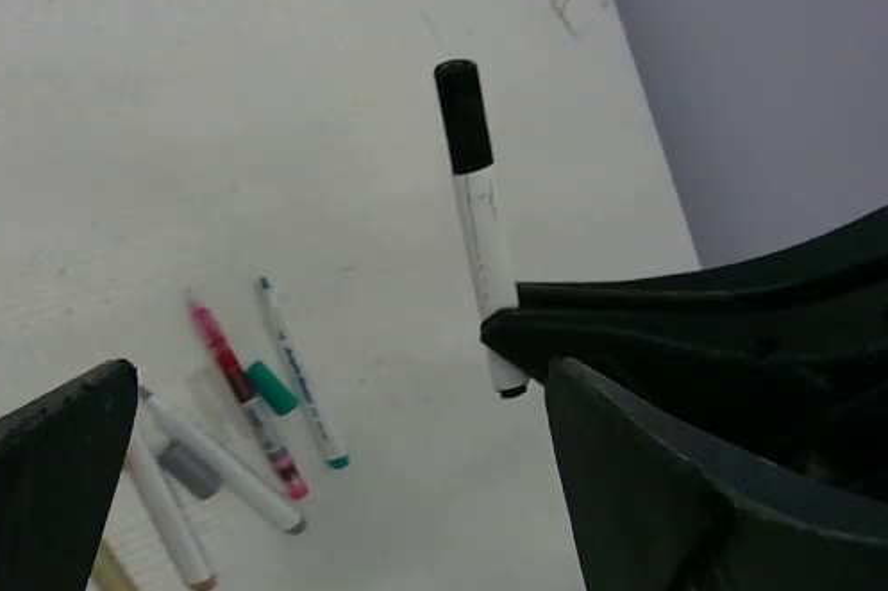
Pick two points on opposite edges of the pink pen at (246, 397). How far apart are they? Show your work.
Real size ≈ 12.0 cm
Opposite edges: (189, 293), (300, 496)
Size in the image = sqrt((300 - 189)^2 + (496 - 293)^2) = 231 px
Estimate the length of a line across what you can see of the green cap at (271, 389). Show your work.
Real size ≈ 3.2 cm
Opposite edges: (249, 366), (290, 410)
Size in the image = sqrt((290 - 249)^2 + (410 - 366)^2) = 60 px
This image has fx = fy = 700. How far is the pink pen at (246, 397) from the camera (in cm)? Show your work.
Depth = focal length * real size / size in the image = 700 * 12.0 / 231 = 36.4 cm
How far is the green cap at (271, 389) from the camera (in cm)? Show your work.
Depth = focal length * real size / size in the image = 700 * 3.2 / 60 = 37.3 cm
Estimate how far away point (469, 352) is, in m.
0.46
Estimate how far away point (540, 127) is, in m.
0.56
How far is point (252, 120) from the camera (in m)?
0.40
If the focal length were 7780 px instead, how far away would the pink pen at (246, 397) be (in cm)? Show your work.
Depth = focal length * real size / size in the image = 7780 * 12.0 / 231 = 404.2 cm
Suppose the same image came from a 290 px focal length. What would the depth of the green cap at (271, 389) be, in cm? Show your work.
Depth = focal length * real size / size in the image = 290 * 3.2 / 60 = 15.5 cm
